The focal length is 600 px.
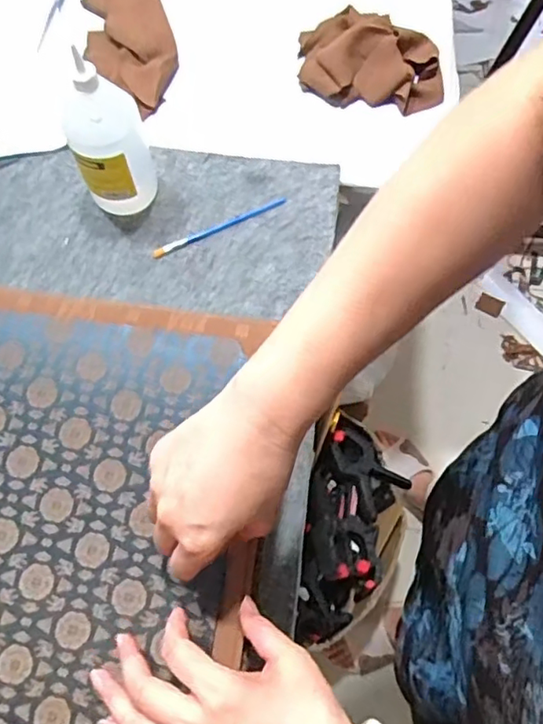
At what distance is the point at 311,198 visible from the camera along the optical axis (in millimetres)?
709

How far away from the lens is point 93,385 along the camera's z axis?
0.481 m

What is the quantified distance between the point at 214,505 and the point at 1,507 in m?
0.195

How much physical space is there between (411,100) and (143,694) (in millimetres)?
718

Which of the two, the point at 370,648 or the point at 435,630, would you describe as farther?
the point at 370,648

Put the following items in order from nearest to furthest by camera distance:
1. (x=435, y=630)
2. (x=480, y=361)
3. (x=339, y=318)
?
(x=339, y=318), (x=435, y=630), (x=480, y=361)

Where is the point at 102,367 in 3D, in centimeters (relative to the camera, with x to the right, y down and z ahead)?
(-13.7, 0.5, 48.7)

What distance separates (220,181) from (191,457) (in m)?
0.458

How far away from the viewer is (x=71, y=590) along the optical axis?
42.7cm

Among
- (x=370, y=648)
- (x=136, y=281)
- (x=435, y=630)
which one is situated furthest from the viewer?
(x=370, y=648)

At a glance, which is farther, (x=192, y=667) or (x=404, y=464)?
(x=404, y=464)

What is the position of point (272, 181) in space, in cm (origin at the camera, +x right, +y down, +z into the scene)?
(0.1, -21.7, 72.4)

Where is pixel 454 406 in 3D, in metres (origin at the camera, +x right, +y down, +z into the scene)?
(0.425, 0.102, 1.387)

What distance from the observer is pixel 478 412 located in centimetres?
138.6

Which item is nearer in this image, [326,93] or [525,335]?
[326,93]

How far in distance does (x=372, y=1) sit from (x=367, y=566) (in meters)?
0.935

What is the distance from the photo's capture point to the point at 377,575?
40.38 inches

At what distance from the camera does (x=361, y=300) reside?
0.324m

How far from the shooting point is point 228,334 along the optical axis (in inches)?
19.15

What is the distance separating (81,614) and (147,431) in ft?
0.449

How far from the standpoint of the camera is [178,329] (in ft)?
1.611

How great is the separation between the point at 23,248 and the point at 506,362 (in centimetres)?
112.3

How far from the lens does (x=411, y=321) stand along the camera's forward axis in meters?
0.330
